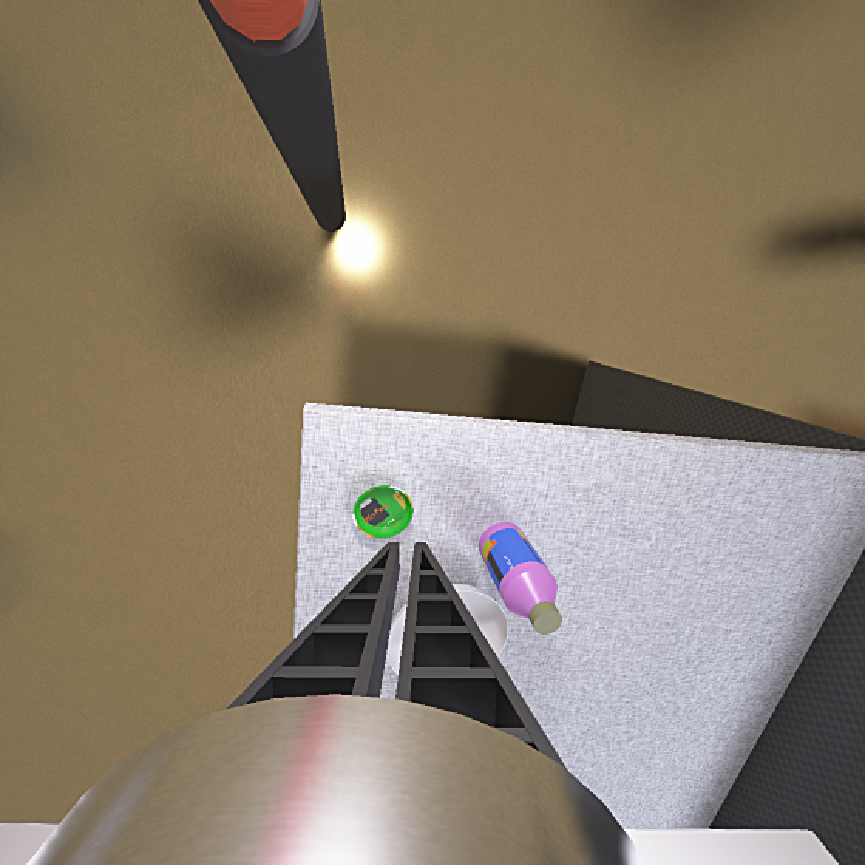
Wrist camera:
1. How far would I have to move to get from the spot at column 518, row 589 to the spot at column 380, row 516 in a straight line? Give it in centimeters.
17
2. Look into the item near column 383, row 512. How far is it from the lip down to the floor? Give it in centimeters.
1
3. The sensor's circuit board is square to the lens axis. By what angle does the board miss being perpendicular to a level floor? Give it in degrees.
68
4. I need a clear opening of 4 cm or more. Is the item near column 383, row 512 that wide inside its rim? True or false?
true
